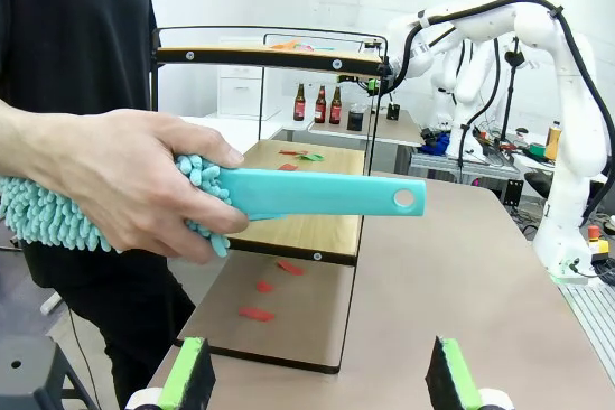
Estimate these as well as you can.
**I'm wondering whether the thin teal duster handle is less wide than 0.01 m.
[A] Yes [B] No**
[B]

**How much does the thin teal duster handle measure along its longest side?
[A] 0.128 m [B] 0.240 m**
[A]

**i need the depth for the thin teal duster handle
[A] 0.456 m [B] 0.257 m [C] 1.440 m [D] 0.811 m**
[B]

